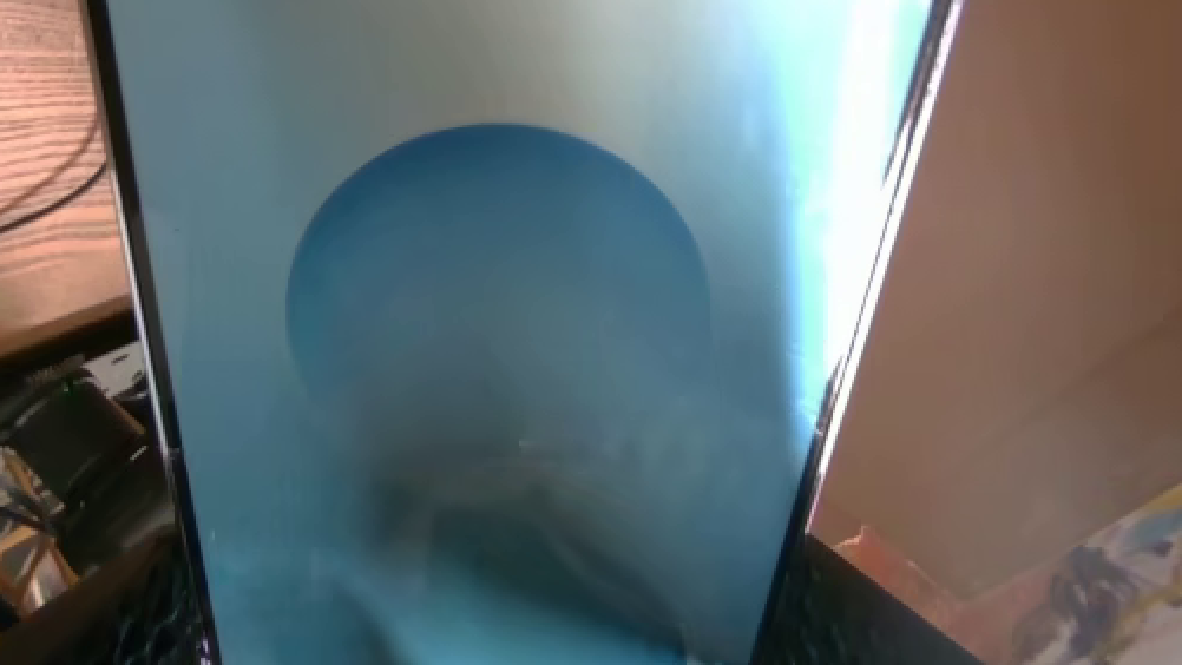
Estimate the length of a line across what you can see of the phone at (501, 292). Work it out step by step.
Actual size: about 7.1 cm
Endpoints: (138, 292), (874, 292)
Apparent size = 874 - 138 = 736 px
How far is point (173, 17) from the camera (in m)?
0.064
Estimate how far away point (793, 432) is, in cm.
7.9
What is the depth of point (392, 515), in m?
0.087
